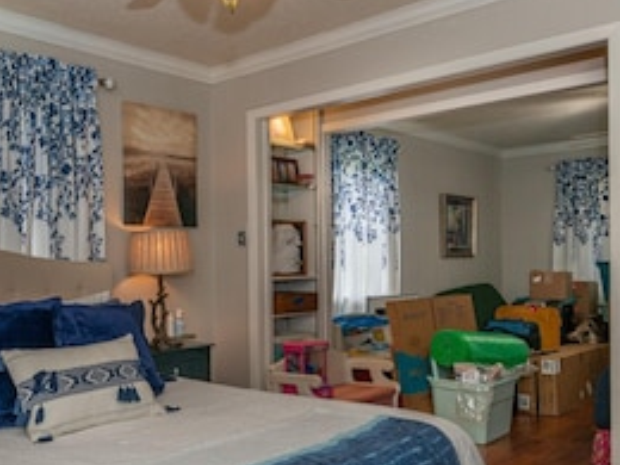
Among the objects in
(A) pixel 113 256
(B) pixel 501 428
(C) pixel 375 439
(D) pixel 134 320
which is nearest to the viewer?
(C) pixel 375 439

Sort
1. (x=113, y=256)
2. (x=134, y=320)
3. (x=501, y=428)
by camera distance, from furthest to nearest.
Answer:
(x=501, y=428)
(x=113, y=256)
(x=134, y=320)

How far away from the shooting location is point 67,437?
2.04 m

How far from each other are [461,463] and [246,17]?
2.59m

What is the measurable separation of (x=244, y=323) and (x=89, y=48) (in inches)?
77.6

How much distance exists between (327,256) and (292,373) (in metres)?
1.28

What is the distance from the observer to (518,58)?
351 cm

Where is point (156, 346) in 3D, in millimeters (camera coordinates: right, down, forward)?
(-885, 654, 3690)

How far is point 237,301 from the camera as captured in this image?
4524 millimetres

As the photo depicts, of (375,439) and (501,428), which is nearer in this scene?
(375,439)

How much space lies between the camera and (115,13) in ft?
11.6

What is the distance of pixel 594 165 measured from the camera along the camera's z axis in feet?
25.3

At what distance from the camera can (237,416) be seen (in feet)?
7.68

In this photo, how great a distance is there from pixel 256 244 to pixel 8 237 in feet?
5.43

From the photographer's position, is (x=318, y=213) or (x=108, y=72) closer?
(x=108, y=72)

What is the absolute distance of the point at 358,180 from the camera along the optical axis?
6257mm

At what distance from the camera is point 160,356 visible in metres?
3.57

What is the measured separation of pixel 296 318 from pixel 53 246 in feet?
8.06

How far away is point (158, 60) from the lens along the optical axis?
427 centimetres

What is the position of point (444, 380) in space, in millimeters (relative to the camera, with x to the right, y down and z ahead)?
(914, 1070, 4950)

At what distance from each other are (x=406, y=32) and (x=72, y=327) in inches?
94.2

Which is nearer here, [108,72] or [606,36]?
[606,36]

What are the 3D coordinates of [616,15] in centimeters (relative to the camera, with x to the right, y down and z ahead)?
(127, -91, 331)
